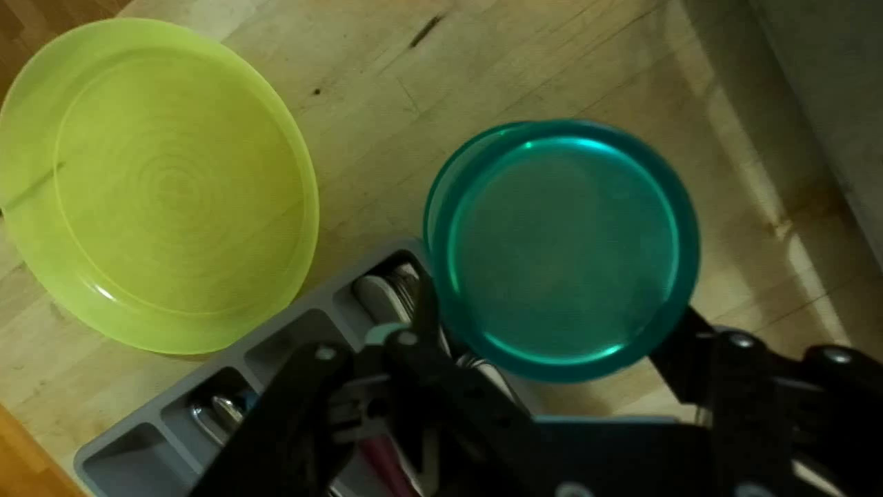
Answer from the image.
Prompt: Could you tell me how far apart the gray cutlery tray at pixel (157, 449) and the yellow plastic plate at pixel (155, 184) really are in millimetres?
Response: approximately 179 millimeters

